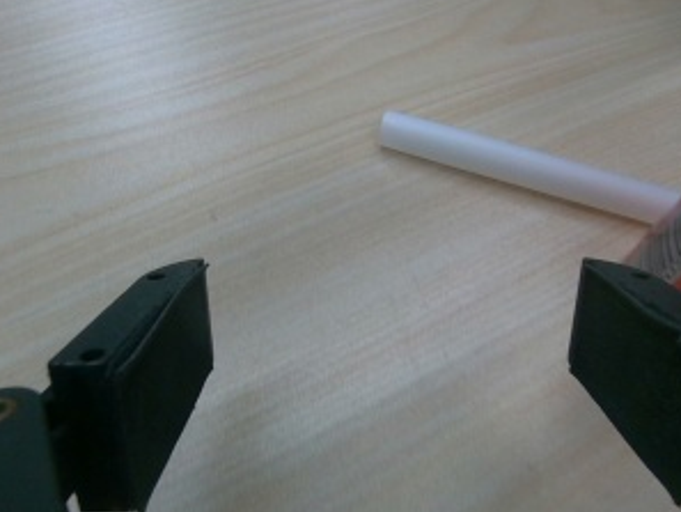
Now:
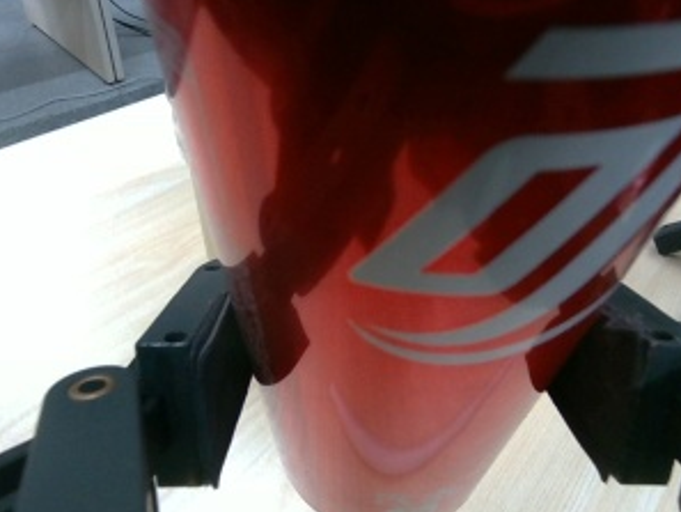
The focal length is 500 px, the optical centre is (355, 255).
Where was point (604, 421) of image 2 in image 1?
on the gripper
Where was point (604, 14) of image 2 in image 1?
moved
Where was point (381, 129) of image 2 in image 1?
moved
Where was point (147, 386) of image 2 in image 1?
on the gripper
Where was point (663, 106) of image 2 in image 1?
moved
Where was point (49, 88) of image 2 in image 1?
out of view
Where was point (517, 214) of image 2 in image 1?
moved
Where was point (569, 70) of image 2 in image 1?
out of view
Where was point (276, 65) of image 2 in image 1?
moved
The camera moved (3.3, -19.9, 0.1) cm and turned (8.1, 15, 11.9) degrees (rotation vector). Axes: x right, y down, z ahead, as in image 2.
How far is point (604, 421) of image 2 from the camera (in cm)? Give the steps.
Same point in image 1: it moves with the camera, so can't triangulate
Estimated depth ~ 7.7 cm
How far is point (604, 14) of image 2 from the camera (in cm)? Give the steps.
Same point in image 1: it moved, so can't triangulate
Estimated depth ~ 3.4 cm
